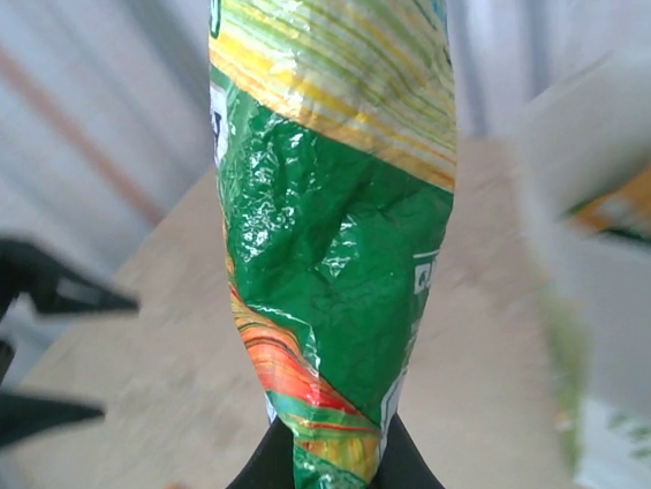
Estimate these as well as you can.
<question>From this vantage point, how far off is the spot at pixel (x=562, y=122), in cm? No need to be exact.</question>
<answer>about 27 centimetres</answer>
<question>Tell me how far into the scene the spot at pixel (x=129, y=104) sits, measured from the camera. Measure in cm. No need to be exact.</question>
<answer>about 83 centimetres</answer>
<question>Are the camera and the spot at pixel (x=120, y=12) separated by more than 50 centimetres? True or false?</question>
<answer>true</answer>
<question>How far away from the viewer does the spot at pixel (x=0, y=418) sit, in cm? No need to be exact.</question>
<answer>about 24 centimetres</answer>
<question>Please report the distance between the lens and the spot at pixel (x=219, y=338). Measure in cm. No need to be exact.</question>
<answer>about 60 centimetres</answer>
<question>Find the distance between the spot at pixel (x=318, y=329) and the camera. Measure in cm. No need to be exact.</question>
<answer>about 7 centimetres</answer>
